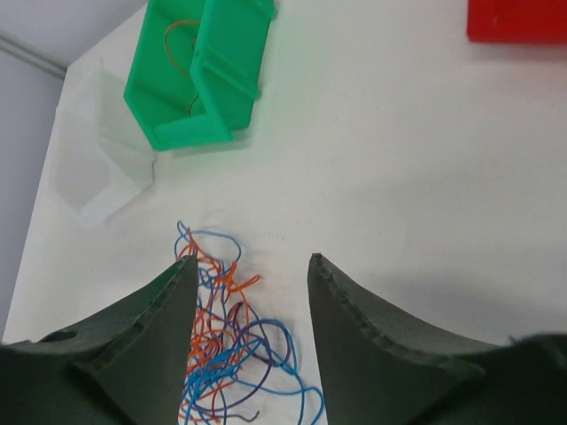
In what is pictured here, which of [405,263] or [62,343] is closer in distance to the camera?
[62,343]

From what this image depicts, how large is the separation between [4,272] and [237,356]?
2.082 ft

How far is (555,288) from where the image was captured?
0.658 ft

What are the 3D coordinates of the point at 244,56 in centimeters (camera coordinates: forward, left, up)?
(35.4, 3.8, 14.6)

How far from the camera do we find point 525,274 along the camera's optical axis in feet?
0.686

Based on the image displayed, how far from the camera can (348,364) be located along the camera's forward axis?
0.086 m

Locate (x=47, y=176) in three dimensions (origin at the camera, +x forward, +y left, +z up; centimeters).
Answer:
(68.6, 44.9, 6.9)

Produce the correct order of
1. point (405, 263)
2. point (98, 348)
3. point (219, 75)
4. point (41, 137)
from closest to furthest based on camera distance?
point (98, 348) → point (405, 263) → point (219, 75) → point (41, 137)

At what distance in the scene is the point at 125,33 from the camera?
0.621m

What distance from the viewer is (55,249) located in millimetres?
582

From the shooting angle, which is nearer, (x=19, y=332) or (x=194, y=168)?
(x=194, y=168)

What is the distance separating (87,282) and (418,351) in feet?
1.716

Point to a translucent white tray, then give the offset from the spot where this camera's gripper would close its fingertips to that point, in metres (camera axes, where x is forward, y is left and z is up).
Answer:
(93, 177), offset (0.347, 0.244, 0.065)

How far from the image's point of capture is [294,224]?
1.016 feet

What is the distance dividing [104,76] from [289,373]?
1.296 feet

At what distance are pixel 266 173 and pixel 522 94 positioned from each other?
19.4 cm

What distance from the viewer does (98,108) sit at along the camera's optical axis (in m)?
0.417

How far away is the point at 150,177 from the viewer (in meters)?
0.444
